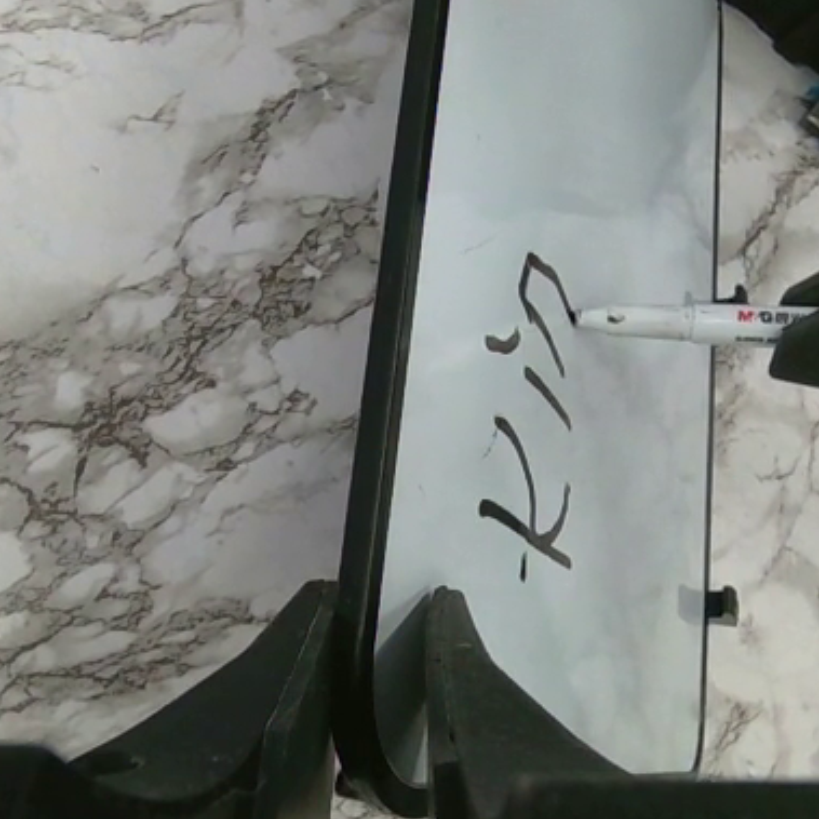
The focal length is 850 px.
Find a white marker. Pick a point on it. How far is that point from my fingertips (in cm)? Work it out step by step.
Where the fingertips would meet: at (373, 614), depth: about 14.9 cm
White marker: at (699, 323), depth: about 20.7 cm
Ahead = object depth - fingertip depth = 20.7 - 14.9 = 5.8 cm
Right of the fingertips: about 7.7 cm
Down from the fingertips: about -6.4 cm
Straight-line distance = sqrt(ahead^2 + right^2 + down^2) = sqrt(5.8^2 + 7.7^2 + (-6.4)^2) = 11.6 cm
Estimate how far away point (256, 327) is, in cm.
34.7
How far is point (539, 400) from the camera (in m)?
0.193
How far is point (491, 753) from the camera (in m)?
0.079
